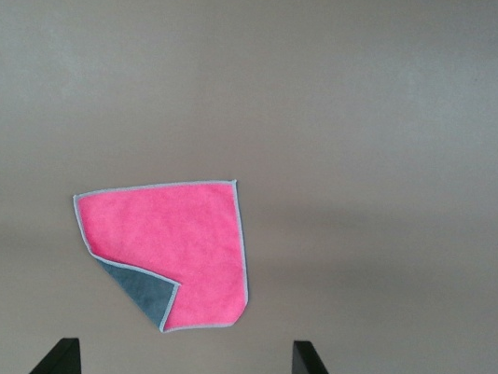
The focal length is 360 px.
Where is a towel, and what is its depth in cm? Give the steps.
Location: (170, 253)
Edges: (155, 185), (169, 331)
Span in pixels = √((169 - 155)² + (331 - 185)²) = 147 px
Real span ≈ 23.8 cm
Depth = focal length · real span / span in pixels = 360 · 23.8 / 147 = 58.3 cm
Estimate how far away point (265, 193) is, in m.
0.533
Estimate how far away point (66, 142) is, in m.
0.514
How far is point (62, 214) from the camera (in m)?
0.539
